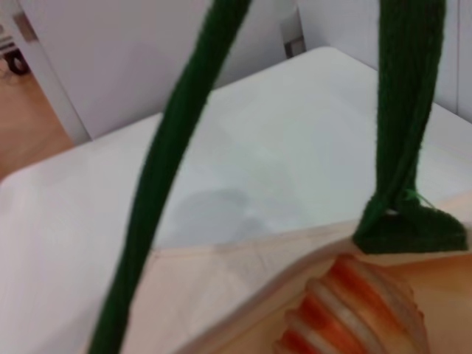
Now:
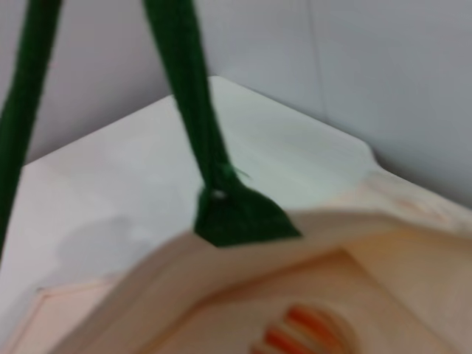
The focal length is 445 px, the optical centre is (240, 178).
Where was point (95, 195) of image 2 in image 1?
[203, 161]
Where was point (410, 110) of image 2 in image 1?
out of view
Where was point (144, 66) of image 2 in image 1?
[256, 29]
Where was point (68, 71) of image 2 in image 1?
[183, 32]
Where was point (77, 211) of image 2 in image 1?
[185, 175]
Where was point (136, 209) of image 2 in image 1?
[243, 181]
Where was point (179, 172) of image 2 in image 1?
[288, 148]
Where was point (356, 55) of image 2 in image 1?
out of view
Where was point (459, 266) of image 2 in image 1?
out of view
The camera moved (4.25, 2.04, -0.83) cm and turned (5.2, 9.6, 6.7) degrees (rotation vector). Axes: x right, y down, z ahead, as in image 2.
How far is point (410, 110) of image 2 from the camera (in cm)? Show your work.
Same point in image 1: out of view, so can't triangulate
Depth ≈ 42.4 cm
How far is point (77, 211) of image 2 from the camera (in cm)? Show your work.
Same point in image 1: (185, 175)
Lens distortion: small
With the camera's turn undone = (185, 175) rotated by (-5.2, -9.6, -6.7) degrees = (109, 227)
Disparity in x = 109 - 77 = 32 px
Pixels from centre = 109 - 240 = -131 px
Depth = (focal length · move right - pixels from centre · move ahead) / disparity = (445 · 4.25 - (-131) · (-0.83)) / 32 = (1891.25 - 108.73) / 32 = 1782.52 / 32 = 55.7 cm
